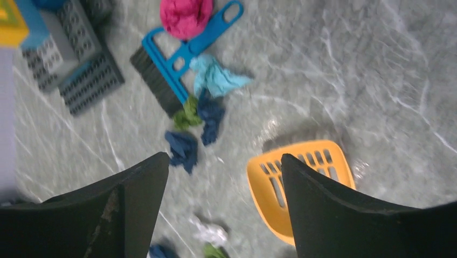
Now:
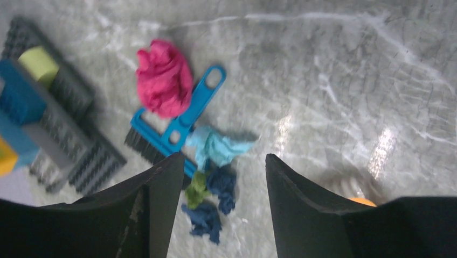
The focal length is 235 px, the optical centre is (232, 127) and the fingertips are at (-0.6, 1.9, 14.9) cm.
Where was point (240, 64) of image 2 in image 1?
[258, 4]
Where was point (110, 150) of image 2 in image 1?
[112, 65]
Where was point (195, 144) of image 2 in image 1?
[199, 63]
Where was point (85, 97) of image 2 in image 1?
[106, 4]
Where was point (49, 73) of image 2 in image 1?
out of view
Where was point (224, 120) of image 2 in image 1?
[228, 55]
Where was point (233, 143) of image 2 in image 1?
[232, 75]
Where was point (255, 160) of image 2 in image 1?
[246, 100]
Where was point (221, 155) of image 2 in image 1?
[217, 86]
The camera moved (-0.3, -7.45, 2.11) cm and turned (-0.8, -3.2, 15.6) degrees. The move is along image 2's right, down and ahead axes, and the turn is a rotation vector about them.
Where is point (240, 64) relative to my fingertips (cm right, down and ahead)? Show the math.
In image 1: (258, 4)
Lens distortion: small
With the camera's turn undone = (258, 4) rotated by (0.8, 3.2, -15.6) degrees = (236, -5)
Shift in y = -5 − 64 = -69 px
Pixels from centre = -5 − 127 = -132 px
Depth = (focal length × move down − pixels from centre × move ahead) / shift = (235 × (-7.45) − (-132) × 2.11) / (-69) = (-1750.75 − (-278.52)) / (-69) = -1472.23 / (-69) = 21.3 cm
Right of the camera = (x − centre x) × depth / focal length = (240 − 232) × 21.3 / 235 = 0.7 cm
Down from the camera = (y − centre y) × depth / focal length = (64 − 127) × 21.3 / 235 = -5.7 cm
Offset = (right, down, depth) − fingertips = (0.7, -5.7, 21.3) − (-0.6, 1.9, 14.9) = (1.3, -7.6, 6.4) cm
Between the fingers? no
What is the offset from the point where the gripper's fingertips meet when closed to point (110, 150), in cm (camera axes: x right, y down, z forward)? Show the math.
In image 1: (112, 65)
Lens distortion: small
With the camera's turn undone = (112, 65) rotated by (0.8, 3.2, -15.6) degrees = (115, 95)
Shift in y = 95 − 150 = -55 px
Pixels from centre = 95 − 127 = -32 px
Depth = (focal length × move down − pixels from centre × move ahead) / shift = (235 × (-7.45) − (-32) × 2.11) / (-55) = (-1750.75 − (-67.52)) / (-55) = -1683.23 / (-55) = 30.6 cm
Right of the camera ≈ -16.2 cm
Down from the camera ≈ 2.9 cm
Offset = (right, down, depth) − fingertips = (-16.2, 2.9, 30.6) − (-0.6, 1.9, 14.9) = (-15.6, 1.0, 15.7) cm
Between the fingers? no
